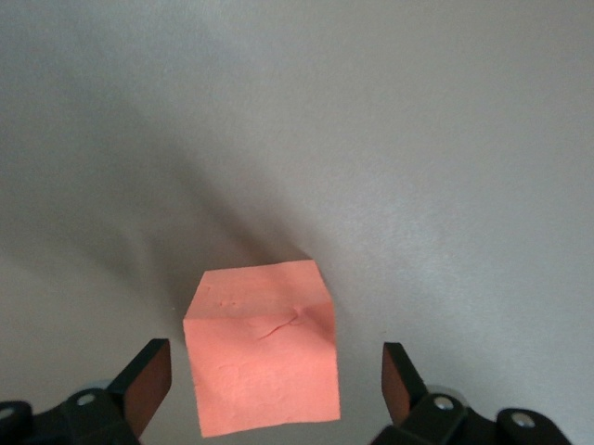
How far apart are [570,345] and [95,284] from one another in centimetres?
28.6

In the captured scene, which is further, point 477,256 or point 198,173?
point 477,256

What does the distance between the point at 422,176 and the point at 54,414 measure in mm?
185

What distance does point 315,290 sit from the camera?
0.499 ft

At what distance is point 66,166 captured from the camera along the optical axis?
0.590ft

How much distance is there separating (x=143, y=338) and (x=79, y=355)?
37 millimetres

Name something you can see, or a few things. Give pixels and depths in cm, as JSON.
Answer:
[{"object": "orange block", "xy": [261, 347], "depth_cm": 13.3}]

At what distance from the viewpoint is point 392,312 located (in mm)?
210

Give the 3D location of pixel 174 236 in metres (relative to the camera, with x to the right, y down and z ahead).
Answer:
(-0.067, 0.006, 0.191)

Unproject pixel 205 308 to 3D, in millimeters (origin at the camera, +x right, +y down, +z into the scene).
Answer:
(-38, 33, 143)

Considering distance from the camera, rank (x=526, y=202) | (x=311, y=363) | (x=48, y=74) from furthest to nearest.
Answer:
(x=526, y=202) → (x=48, y=74) → (x=311, y=363)

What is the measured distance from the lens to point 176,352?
0.204 meters

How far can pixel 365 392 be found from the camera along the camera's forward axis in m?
0.219

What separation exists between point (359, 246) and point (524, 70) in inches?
5.00

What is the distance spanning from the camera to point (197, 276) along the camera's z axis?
196 millimetres

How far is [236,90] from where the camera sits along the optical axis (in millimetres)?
179

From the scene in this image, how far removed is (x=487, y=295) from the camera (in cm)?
21.3

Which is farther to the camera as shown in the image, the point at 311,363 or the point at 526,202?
the point at 526,202
